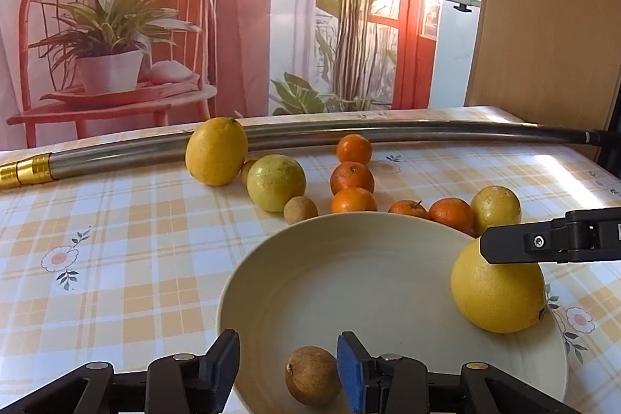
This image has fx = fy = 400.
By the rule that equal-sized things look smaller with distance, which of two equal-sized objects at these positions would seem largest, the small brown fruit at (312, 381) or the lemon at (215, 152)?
the small brown fruit

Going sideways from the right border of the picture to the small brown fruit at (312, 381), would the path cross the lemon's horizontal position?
no

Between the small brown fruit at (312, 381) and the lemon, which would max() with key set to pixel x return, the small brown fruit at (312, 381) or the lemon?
the small brown fruit

